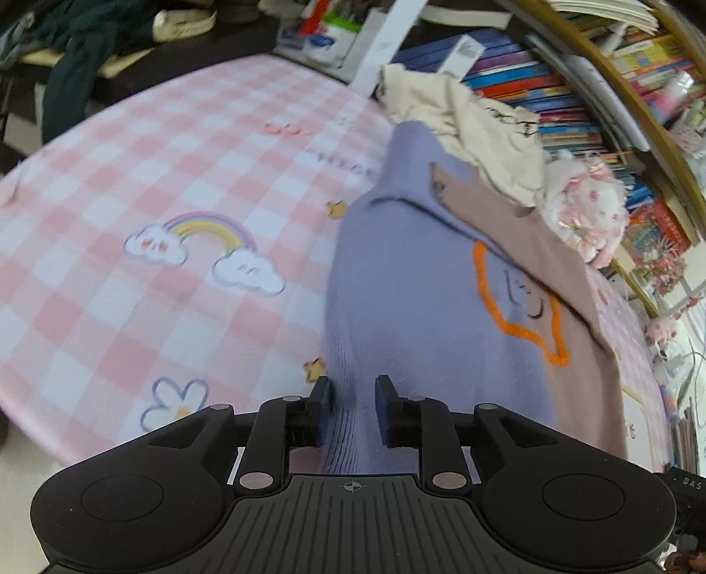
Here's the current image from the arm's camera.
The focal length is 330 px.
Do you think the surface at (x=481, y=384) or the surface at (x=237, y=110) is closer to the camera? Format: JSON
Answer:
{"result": "surface at (x=481, y=384)"}
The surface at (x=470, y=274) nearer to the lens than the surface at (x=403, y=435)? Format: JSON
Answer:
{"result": false}
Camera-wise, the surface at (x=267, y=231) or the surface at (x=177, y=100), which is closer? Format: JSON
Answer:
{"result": "surface at (x=267, y=231)"}
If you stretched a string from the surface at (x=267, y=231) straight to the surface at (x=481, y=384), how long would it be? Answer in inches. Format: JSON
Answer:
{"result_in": 7.1}
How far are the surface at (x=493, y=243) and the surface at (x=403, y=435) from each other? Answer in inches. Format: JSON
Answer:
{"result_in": 11.1}
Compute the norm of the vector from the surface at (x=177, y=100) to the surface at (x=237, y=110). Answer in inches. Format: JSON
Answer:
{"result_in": 2.8}
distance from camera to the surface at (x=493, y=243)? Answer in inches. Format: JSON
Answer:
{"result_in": 12.8}
